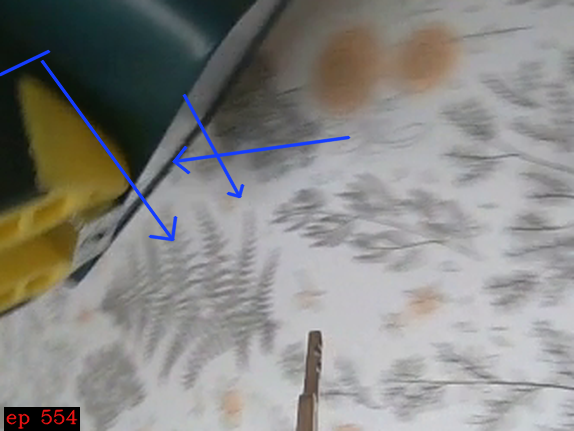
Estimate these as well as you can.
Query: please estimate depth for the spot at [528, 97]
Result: 24.1 centimeters
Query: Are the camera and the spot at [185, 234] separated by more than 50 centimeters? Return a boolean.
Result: false
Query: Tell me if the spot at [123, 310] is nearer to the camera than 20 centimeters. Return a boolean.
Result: false
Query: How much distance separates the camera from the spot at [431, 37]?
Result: 27.4 centimeters
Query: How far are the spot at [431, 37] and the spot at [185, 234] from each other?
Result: 17.2 centimeters
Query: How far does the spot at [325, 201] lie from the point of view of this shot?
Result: 30.3 centimeters
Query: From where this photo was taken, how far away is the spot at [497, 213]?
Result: 24.4 centimeters
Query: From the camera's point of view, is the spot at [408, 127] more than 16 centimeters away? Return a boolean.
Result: true
